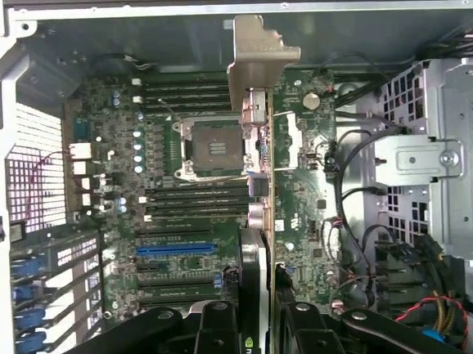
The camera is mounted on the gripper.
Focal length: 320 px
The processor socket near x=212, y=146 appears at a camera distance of 38.1 cm.
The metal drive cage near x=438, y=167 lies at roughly 30.7 cm from the camera.
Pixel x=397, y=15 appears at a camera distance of 25.4 cm.
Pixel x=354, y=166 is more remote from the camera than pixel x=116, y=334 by 31.0 cm.
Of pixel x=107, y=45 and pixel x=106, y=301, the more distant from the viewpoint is pixel x=106, y=301.
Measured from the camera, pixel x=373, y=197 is 40.0 cm away.
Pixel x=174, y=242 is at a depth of 37.9 cm.
